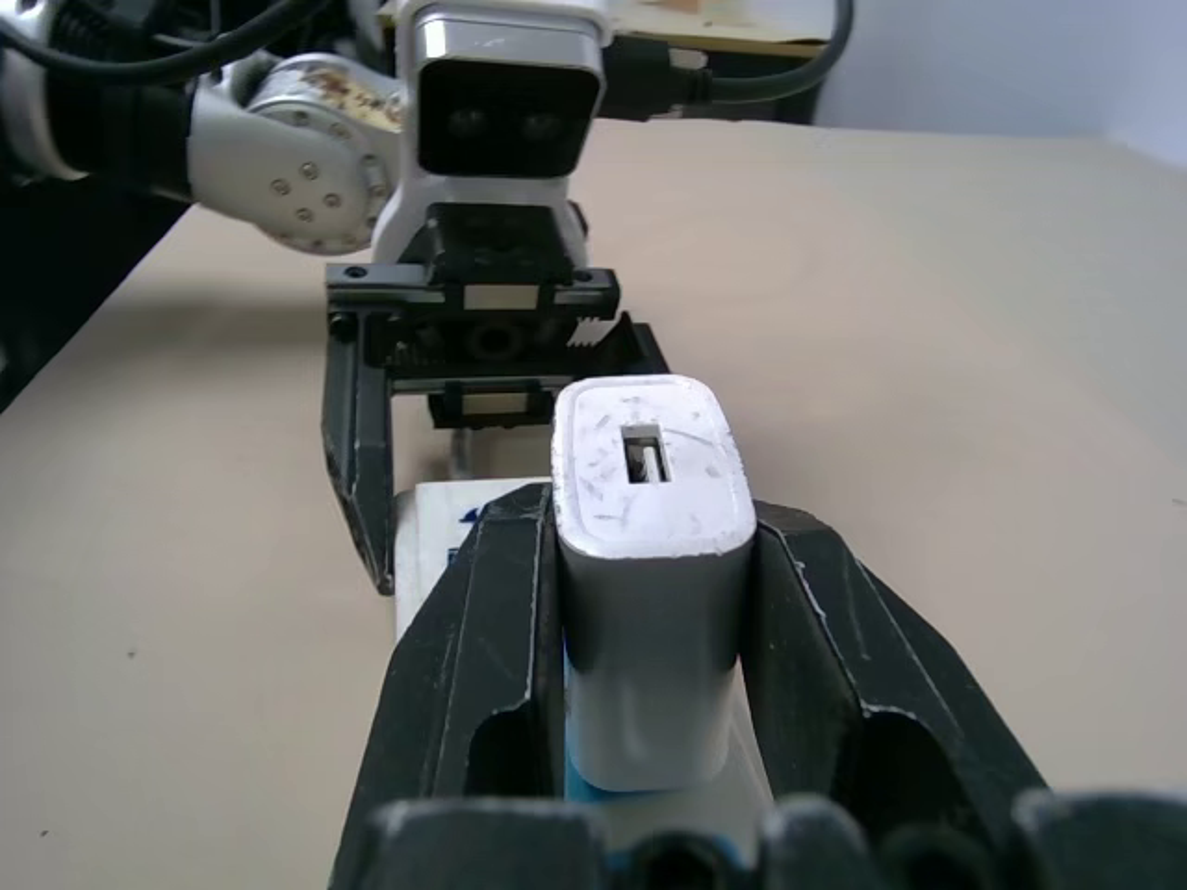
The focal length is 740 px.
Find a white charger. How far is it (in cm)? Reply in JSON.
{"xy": [653, 508], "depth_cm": 8.0}
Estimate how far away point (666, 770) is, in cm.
9.8
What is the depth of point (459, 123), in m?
0.163
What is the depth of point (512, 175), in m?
0.181
